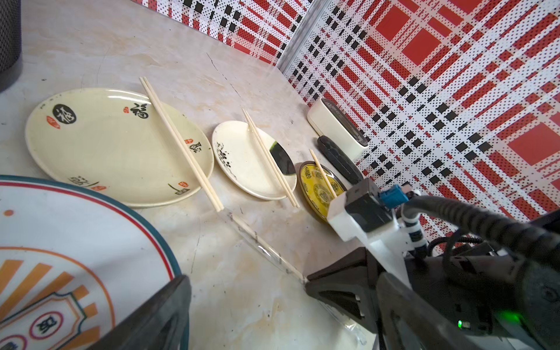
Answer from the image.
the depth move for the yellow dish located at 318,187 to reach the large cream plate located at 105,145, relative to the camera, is closer
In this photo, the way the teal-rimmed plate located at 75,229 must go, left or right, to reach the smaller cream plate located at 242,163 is right.
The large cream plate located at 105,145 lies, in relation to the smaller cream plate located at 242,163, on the left side of it in the image.
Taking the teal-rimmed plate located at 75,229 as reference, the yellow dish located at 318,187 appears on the right side in the photo.
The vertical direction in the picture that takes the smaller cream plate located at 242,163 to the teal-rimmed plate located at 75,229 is down.
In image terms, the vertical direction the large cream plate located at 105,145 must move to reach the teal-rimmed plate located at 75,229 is down.
